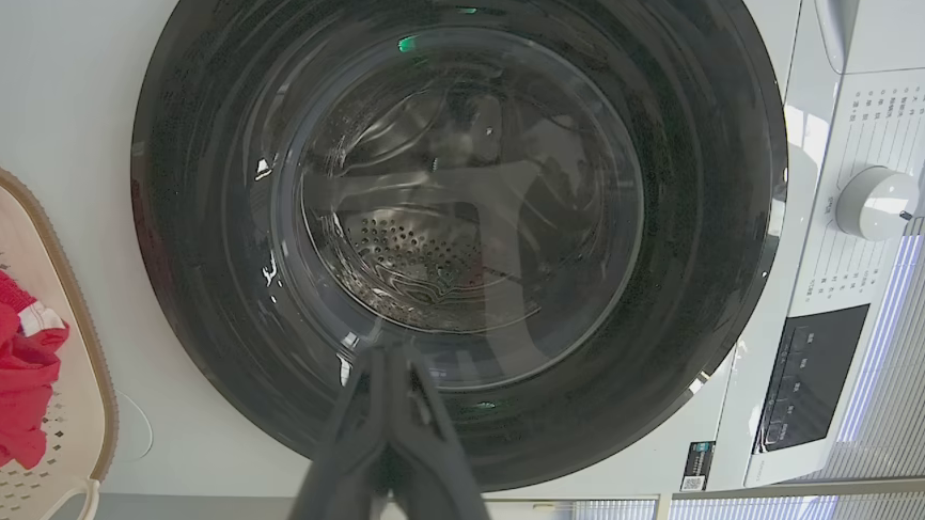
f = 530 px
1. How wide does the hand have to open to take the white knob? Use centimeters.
around 4.8 cm
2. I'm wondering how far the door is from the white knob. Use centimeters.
around 28.5 cm
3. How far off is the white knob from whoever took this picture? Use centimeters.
around 33.7 cm
